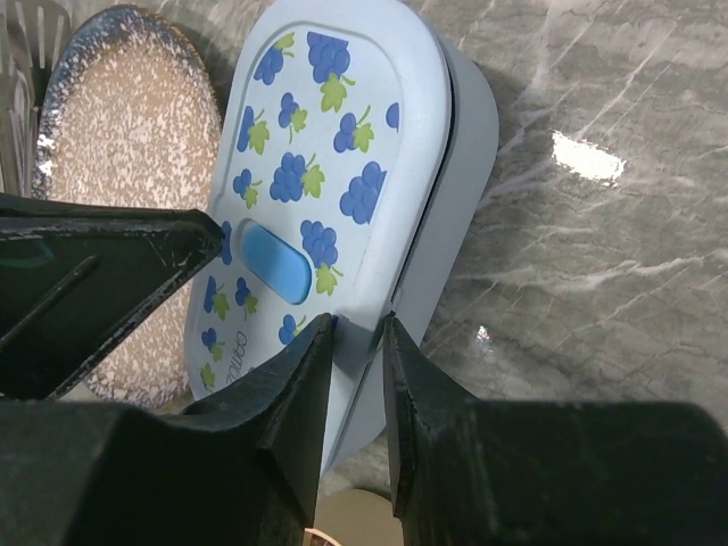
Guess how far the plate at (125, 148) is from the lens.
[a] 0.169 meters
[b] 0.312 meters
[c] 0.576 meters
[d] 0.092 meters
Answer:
b
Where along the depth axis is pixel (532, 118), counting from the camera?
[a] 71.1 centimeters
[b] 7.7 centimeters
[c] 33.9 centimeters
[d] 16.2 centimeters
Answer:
d
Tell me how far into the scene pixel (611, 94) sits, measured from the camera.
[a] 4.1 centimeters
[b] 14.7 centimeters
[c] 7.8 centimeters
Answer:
b
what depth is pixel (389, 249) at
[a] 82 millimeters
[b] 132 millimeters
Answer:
b
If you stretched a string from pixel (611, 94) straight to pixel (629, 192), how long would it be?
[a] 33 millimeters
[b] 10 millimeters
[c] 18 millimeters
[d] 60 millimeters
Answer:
a
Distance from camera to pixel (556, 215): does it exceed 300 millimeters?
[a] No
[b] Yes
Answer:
a
